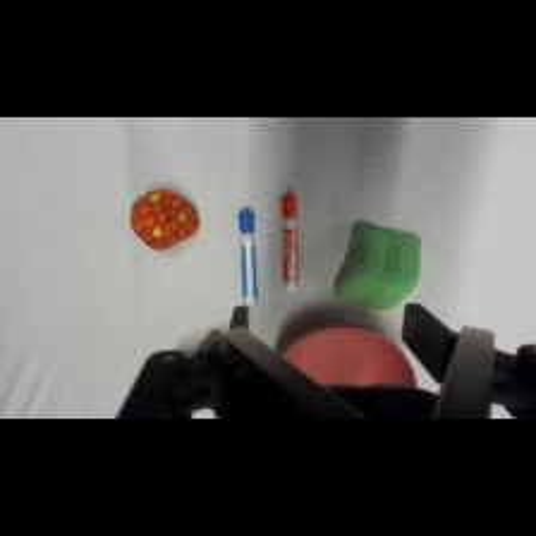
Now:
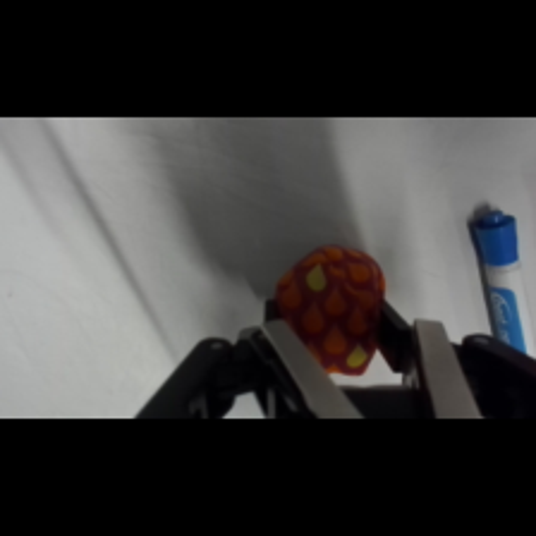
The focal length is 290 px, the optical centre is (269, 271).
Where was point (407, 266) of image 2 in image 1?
[209, 221]
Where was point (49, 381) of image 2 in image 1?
[18, 212]
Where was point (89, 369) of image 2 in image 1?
[42, 213]
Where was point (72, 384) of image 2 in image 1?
[29, 218]
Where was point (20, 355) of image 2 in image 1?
[10, 191]
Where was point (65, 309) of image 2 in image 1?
[44, 177]
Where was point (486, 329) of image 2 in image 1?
[240, 268]
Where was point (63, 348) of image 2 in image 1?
[34, 196]
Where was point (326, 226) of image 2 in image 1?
[178, 187]
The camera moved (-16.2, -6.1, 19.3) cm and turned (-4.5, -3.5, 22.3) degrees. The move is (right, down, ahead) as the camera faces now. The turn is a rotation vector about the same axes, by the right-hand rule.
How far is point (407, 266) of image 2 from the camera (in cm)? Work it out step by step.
Same point in image 1: (209, 221)
Lens distortion: small
Corrected for the turn = (209, 221) rotated by (4.5, 3.5, -22.3) degrees = (207, 222)
Parallax in x = 207 - 407 = -200 px
Pixels from centre = 207 - 269 = -62 px
Depth = (focal length · move right - pixels from centre · move ahead) / parallax = (290 · (-16.2) - (-62) · 19.3) / (-200) = (-4698 - (-1196.6)) / (-200) = -3501.4 / (-200) = 17.5 cm
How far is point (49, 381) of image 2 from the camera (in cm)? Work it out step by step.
Same point in image 1: (18, 212)
Lens distortion: small
Corrected for the turn = (18, 212) rotated by (4.5, 3.5, -22.3) degrees = (38, 285)
Parallax in y = 285 - 381 = -96 px
Pixels from centre = 285 - 271 = 14 px
Depth = (focal length · move down - pixels from centre · move ahead) / parallax = (290 · (-6.1) - 14 · 19.3) / (-96) = (-1769 - 270.2) / (-96) = -2039.2 / (-96) = 21.2 cm
